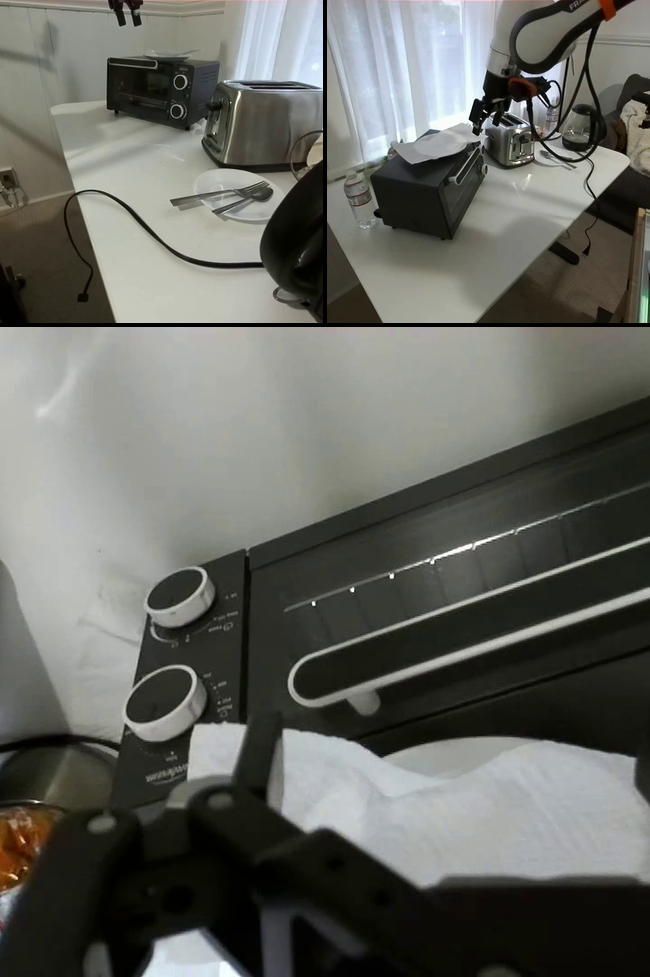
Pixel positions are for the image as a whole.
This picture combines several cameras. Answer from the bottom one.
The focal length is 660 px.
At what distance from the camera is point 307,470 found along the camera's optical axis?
0.427m

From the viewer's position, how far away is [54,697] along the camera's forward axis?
0.531 m

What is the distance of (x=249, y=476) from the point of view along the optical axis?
0.429m

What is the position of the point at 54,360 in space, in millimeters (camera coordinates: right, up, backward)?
(-156, 168, -387)

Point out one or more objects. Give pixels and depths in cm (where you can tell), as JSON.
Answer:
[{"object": "plate", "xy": [451, 755], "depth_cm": 27.2}, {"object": "paper towel", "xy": [521, 809]}]

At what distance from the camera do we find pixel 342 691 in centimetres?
26.6

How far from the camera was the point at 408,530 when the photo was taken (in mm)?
394

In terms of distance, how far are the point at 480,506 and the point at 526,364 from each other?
0.089 m

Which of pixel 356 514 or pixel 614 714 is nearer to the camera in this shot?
pixel 614 714

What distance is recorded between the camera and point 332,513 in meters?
0.445

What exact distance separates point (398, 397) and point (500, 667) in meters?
0.201

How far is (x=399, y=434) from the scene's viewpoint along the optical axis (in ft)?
1.358

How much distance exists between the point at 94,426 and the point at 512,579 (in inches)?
10.51

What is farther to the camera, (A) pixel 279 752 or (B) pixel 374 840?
(B) pixel 374 840

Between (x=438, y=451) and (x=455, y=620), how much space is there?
194 mm

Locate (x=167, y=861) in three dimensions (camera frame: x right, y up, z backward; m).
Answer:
(-0.026, -0.035, -0.110)

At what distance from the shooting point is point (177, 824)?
11.6 cm

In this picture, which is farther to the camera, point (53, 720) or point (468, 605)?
point (53, 720)
